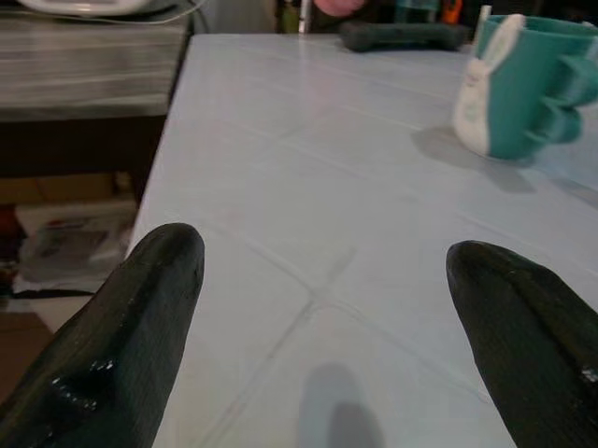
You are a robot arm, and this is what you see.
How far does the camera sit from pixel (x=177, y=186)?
Pixel (x=177, y=186) appears at a camera distance of 25.7 centimetres.
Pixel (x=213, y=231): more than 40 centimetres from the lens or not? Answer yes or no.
no
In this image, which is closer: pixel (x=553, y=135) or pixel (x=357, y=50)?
Of pixel (x=553, y=135) and pixel (x=357, y=50), the lower depth value goes to pixel (x=553, y=135).
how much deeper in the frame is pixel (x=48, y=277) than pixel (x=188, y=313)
Pixel (x=48, y=277) is farther from the camera than pixel (x=188, y=313) by 74.0 centimetres.
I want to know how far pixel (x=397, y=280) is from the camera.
Pixel (x=397, y=280) is at a depth of 19.1 centimetres.
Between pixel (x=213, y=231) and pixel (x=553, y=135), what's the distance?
The 3D distance between pixel (x=213, y=231) and pixel (x=553, y=135) comes to 23.9 centimetres.
